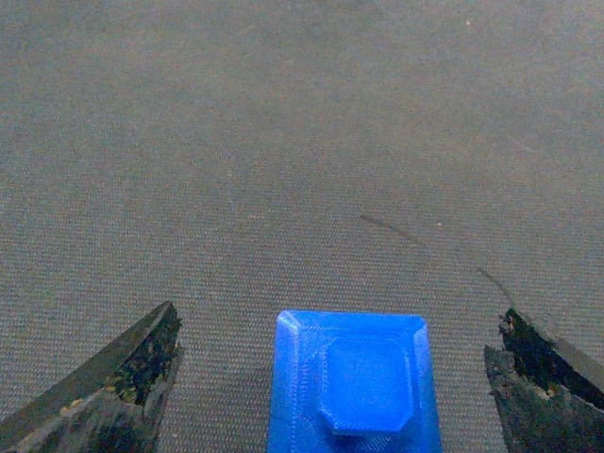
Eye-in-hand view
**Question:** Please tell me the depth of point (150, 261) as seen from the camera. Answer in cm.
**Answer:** Maybe 19cm.

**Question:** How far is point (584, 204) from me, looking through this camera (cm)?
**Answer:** Close to 22cm.

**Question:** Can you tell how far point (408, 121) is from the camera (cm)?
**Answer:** Roughly 26cm from the viewpoint.

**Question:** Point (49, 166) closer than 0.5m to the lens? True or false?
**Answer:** True

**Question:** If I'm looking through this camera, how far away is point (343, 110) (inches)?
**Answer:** 10in.

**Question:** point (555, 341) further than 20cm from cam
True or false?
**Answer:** False

